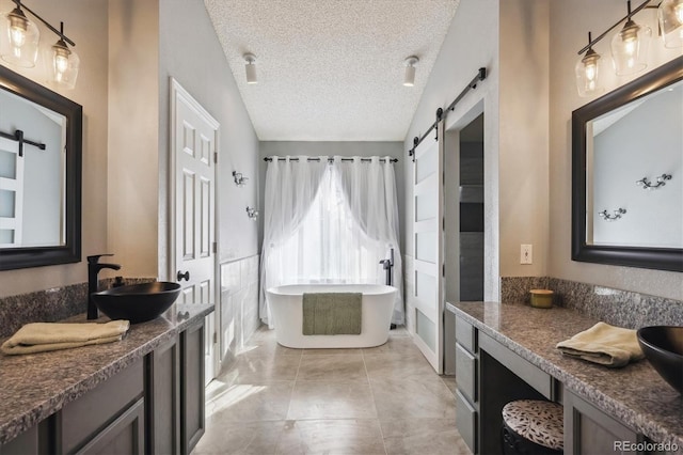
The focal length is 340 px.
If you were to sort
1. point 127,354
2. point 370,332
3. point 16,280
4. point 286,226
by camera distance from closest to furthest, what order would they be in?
point 127,354 → point 16,280 → point 370,332 → point 286,226

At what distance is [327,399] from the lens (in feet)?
8.41

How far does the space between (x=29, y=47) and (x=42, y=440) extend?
1.38 metres

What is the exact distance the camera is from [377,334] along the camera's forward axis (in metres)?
3.80

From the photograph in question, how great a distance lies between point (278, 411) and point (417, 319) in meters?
1.94

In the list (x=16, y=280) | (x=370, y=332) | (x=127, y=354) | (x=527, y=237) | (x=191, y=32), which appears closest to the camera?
(x=127, y=354)

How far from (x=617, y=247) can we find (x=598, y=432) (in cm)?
94

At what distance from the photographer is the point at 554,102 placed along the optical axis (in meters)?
2.02

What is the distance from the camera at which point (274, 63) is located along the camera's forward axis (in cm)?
338

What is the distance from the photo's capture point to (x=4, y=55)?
4.19ft

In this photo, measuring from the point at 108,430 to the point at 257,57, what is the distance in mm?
3179

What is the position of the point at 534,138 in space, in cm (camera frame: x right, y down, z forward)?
(115, -53, 205)

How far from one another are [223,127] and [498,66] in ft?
7.75

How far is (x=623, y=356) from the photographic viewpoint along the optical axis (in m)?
1.03

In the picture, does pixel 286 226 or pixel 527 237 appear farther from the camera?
pixel 286 226

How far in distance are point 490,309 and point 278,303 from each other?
2.47 metres

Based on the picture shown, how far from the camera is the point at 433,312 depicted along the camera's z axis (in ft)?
10.3

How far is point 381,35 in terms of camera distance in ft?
9.89

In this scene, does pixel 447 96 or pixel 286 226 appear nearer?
pixel 447 96

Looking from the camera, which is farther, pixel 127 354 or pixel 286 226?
pixel 286 226

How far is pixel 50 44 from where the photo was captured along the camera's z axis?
1583mm

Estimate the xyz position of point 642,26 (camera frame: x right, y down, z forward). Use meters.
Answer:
(1.21, -0.81, 1.38)

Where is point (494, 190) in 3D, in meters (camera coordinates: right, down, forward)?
(0.94, -0.23, 2.11)
